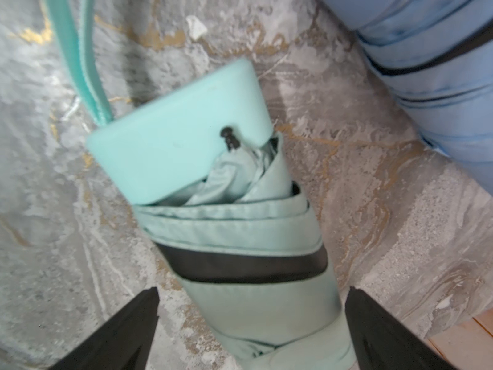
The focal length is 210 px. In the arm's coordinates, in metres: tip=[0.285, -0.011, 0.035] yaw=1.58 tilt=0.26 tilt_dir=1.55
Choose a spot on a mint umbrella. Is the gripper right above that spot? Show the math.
Mint umbrella: pixel (242, 224)
Where the gripper would land: (255, 300)
Gap right in the picture ≈ -0.007 m
Gap up in the picture ≈ 0.049 m
Picture right, in the arm's axes = (cos(yaw), sin(yaw)) = (cos(1.58), sin(1.58)) = (-0.009, 1.000)
Picture up, in the arm's axes = (-sin(yaw), cos(yaw)) = (-1.000, -0.009)
Move = gap right * picture right + gap up * picture up = -0.007 * (-0.009, 1.000) + 0.049 * (-1.000, -0.009) = (-0.049, -0.007) m
Goal = tip + move = (0.285, -0.011) + (-0.049, -0.007) = (0.236, -0.018) m
Distance to move = sqrt((-0.049)^2 + (-0.007)^2) = 0.049 m
Lined up (within 0.02 m)? 0.049 >= 0.02, so no
